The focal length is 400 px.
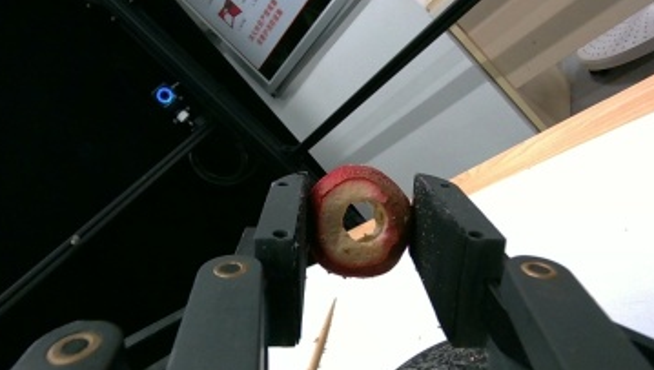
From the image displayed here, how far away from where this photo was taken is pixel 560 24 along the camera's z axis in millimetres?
1296

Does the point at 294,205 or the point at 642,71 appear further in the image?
the point at 642,71

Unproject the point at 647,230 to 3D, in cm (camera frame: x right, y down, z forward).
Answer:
(18.3, 2.6, 22.3)

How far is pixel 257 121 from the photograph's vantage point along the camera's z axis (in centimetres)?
166.6

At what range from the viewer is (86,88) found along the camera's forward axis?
4.608 feet

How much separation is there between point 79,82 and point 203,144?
1.568 feet

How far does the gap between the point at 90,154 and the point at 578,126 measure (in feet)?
4.636

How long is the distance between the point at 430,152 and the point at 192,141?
3.295 ft

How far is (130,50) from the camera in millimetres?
1565

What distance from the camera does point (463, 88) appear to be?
1517 mm

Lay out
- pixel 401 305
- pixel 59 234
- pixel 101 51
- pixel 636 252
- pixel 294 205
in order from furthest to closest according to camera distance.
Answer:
pixel 101 51
pixel 59 234
pixel 401 305
pixel 636 252
pixel 294 205

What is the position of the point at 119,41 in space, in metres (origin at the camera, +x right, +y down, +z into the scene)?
(-0.813, -0.564, 1.545)

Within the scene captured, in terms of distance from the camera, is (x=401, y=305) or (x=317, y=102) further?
(x=317, y=102)

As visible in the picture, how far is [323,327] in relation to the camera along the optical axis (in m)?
0.466

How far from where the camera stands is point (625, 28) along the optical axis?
159.4 centimetres

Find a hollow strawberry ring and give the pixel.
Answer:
(341, 250)

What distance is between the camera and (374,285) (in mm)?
440

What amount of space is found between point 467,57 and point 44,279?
153.9 centimetres
